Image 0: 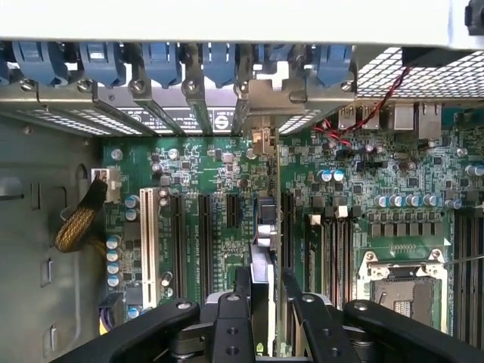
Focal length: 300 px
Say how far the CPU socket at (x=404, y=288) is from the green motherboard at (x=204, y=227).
167 mm
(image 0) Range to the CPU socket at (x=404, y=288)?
235 mm
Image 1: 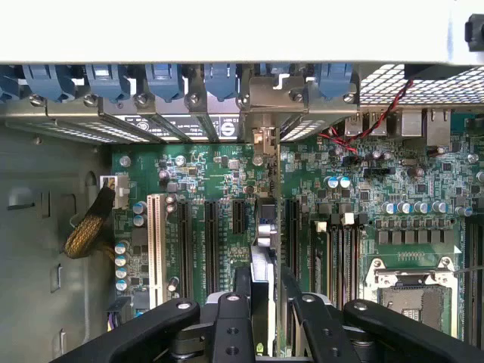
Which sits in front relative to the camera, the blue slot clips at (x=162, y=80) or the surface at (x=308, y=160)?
the blue slot clips at (x=162, y=80)
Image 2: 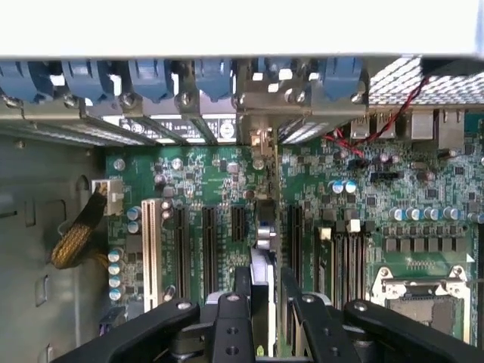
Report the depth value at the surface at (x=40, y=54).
62 mm
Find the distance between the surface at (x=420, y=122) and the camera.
188 mm
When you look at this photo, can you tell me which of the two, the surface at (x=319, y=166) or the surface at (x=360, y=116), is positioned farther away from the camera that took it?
the surface at (x=319, y=166)
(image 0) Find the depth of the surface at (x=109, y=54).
99 mm
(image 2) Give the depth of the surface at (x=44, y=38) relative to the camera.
61 mm
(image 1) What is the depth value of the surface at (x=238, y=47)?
74 mm
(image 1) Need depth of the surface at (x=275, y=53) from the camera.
75 mm
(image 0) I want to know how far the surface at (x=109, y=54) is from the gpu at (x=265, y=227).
97 mm
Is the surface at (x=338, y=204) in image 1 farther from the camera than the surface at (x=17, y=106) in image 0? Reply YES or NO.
YES
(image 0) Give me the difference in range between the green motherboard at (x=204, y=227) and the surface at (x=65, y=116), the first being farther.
86 mm
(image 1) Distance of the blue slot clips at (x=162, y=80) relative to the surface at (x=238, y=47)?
39 mm
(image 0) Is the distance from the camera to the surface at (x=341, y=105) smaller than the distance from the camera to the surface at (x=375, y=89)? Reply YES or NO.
YES
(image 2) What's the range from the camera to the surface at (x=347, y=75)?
92 mm
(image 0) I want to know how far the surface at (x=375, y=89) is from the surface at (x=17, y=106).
178 mm
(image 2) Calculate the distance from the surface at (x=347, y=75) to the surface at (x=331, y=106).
15 mm
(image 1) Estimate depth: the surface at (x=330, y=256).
229 mm
